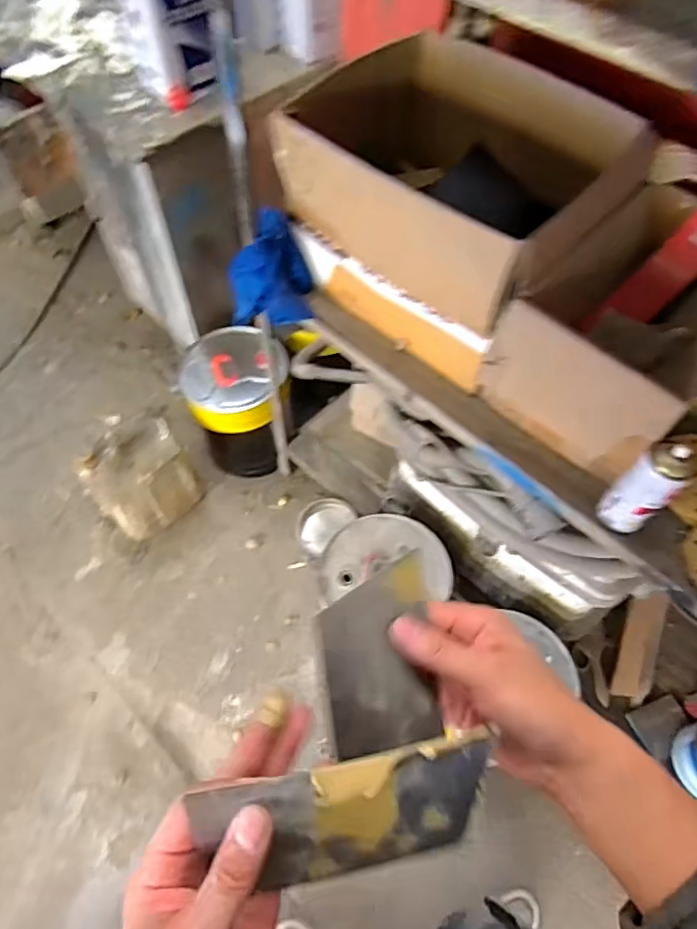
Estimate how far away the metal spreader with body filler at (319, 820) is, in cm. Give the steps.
Edges: (191, 838), (483, 775)
Physical span ≈ 13.9 cm
Span in pixels = √((483 − 191)² + (838 − 775)²) = 299 px
Focal length ≈ 590 px
Depth = focal length × physical span ÷ span in pixels = 590 × 13.9 ÷ 299 = 27.4 cm
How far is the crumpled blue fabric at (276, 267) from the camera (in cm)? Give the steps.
Edges: (271, 207), (271, 326)
Physical span ≈ 20.7 cm
Span in pixels = 326 − 207 = 119 px
Depth = focal length × physical span ÷ span in pixels = 590 × 20.7 ÷ 119 = 102.6 cm
